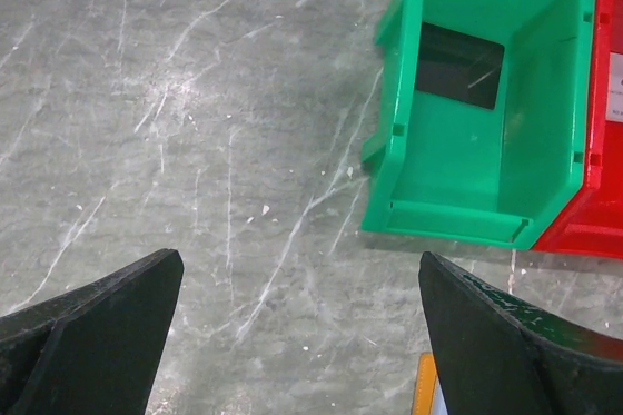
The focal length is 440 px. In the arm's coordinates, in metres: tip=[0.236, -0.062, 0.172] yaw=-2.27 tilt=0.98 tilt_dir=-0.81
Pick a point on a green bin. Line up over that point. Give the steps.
Green bin: at (474, 154)
Where the gripper would land: (285, 259)
Gap right in the picture ≈ 0.144 m
Gap up in the picture ≈ 0.079 m
Picture right, in the arm's axes = (cos(yaw), sin(yaw)) = (cos(-2.27), sin(-2.27)) = (-0.644, -0.765)
Picture up, in the arm's axes = (-sin(yaw), cos(yaw)) = (0.765, -0.644)
Move = gap right × picture right + gap up × picture up = 0.144 × (-0.644, -0.765) + 0.079 × (0.765, -0.644) = (-0.032, -0.161) m
New position = tip + move = (0.236, -0.062) + (-0.032, -0.161) = (0.204, -0.223) m
Distance to move = √((-0.032)² + (-0.161)²) = 0.164 m
Lined up already (within 0.02 m)? 0.164 ≥ 0.02, so no
